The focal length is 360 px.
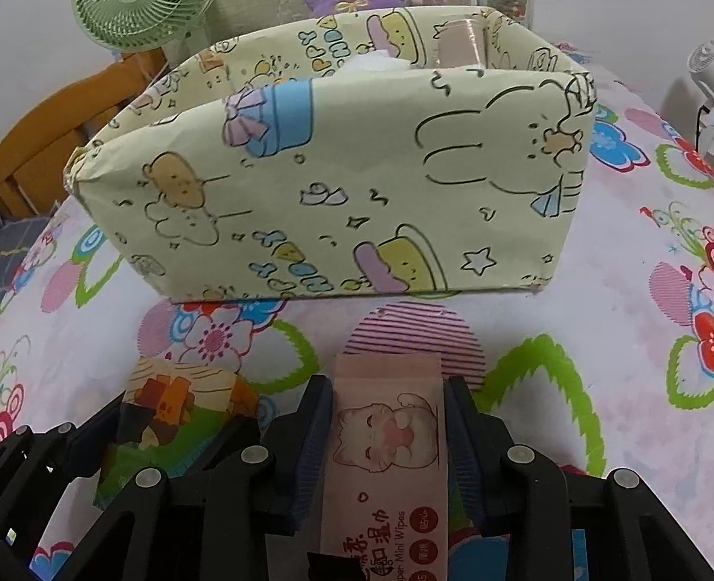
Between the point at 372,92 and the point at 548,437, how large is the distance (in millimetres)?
125

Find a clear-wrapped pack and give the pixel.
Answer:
(460, 42)

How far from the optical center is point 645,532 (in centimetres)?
4.3

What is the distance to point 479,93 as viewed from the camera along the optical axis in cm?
7.8

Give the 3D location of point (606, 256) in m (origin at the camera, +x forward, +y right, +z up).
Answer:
(0.149, 0.125, 0.018)

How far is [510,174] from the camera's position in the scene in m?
0.099

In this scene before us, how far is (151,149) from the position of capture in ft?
0.309

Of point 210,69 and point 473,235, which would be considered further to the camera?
point 210,69

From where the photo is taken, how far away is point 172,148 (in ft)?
0.309

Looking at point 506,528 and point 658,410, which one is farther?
point 658,410

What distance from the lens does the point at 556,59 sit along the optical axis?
0.284 ft

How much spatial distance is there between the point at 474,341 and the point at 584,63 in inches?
17.98

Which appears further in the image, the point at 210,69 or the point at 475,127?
the point at 210,69

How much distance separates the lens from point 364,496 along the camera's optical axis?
0.099 meters

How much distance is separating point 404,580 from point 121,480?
0.103m

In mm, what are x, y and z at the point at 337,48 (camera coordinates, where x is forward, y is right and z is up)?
(189, -15, 152)

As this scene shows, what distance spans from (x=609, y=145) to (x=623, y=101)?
12.6 cm

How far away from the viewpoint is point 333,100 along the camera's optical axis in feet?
0.276
